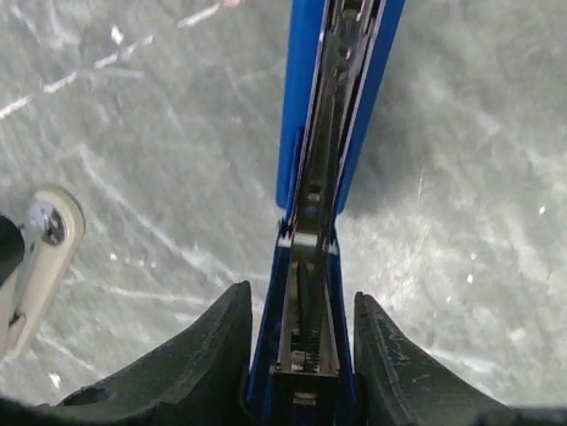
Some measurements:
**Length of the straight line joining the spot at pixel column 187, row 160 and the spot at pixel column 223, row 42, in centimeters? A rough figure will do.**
Around 6 cm.

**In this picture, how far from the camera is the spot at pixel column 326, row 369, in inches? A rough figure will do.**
Close to 5 in.

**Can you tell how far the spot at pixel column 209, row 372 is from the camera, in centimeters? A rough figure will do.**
About 9 cm.

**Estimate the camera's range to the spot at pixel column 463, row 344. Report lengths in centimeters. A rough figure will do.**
Somewhere near 24 cm.

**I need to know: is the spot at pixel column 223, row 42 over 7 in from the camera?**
Yes.

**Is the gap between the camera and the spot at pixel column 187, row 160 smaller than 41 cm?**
Yes.

